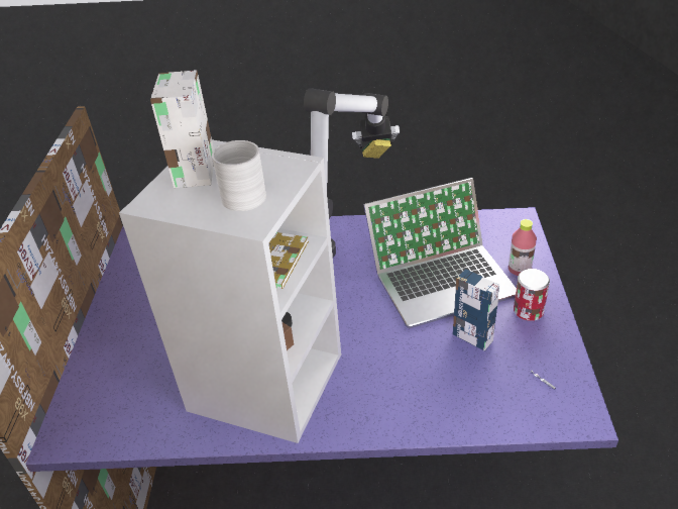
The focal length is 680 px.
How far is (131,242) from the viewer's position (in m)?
1.184

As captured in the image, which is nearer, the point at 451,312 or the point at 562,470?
the point at 451,312

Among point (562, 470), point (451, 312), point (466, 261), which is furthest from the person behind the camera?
point (562, 470)

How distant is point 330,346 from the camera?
1555 mm

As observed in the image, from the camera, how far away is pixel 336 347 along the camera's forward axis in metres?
1.549

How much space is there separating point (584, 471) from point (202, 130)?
64.87 inches

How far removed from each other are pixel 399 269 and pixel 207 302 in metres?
0.693

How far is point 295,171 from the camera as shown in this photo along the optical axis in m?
1.210

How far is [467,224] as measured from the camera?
1811mm

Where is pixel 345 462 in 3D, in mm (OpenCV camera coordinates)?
(22, 671, 2195)

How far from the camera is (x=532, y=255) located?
5.617ft

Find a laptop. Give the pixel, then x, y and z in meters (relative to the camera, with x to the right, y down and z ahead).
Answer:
(430, 249), at (0.243, -0.012, 1.798)

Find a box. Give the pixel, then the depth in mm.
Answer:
(475,309), 1505 mm

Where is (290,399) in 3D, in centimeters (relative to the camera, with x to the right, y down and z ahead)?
(-9.4, 28.0, 131.5)

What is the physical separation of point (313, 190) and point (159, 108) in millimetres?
320

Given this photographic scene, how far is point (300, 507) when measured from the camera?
208.5 cm

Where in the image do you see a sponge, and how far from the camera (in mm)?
(376, 147), 2094 mm

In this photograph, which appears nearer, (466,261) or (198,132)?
(198,132)

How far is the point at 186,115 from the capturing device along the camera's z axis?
110.3 cm

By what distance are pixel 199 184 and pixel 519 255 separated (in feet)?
2.890

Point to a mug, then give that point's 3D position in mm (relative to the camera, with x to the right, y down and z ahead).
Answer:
[239, 178], at (-158, -121, 1087)
